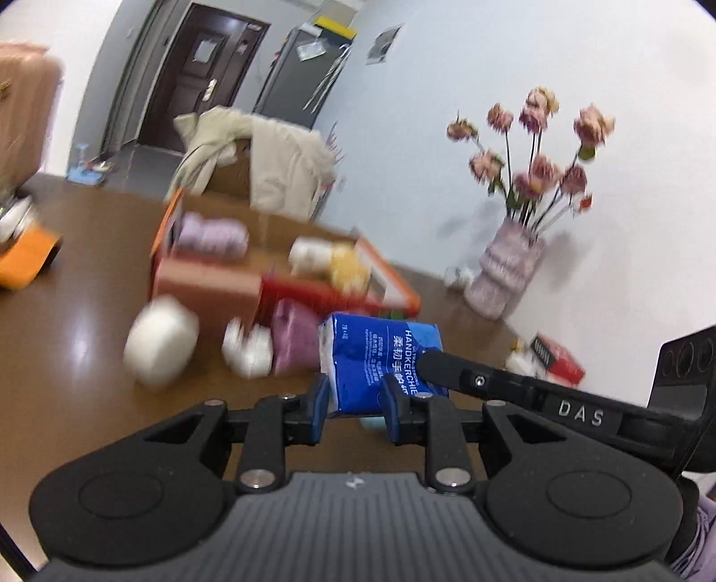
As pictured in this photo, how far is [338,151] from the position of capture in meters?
2.08

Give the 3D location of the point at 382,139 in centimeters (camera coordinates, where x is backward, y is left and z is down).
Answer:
(-159.8, -13.6, -82.5)

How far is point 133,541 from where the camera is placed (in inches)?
1.33

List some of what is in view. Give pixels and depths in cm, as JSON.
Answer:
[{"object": "blue tissue pack", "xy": [378, 363], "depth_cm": 16.7}, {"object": "brown sponge block", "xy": [210, 286], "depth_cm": 27.2}, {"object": "lilac plush", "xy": [210, 233], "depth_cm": 42.6}, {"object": "white round sponge", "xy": [159, 344], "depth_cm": 21.4}, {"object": "crumpled white cloth", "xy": [249, 349], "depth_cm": 29.8}]

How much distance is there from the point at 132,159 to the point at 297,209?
323.5cm

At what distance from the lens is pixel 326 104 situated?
2555 mm

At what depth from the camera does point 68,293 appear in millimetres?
251

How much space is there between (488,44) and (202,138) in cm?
117.0

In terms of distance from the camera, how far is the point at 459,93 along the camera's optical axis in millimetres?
1128

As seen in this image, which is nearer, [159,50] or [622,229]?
[622,229]

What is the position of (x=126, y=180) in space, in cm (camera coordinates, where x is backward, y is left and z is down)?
(-237.1, 209.1, -107.3)

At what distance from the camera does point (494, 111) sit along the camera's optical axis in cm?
66.6

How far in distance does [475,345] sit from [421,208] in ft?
2.54

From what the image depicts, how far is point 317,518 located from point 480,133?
122.4 centimetres

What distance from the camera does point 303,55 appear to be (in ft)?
7.60

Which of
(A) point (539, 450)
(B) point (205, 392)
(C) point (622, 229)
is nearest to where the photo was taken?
(A) point (539, 450)

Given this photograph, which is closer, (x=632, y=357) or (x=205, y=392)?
(x=205, y=392)

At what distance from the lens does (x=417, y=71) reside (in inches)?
56.27
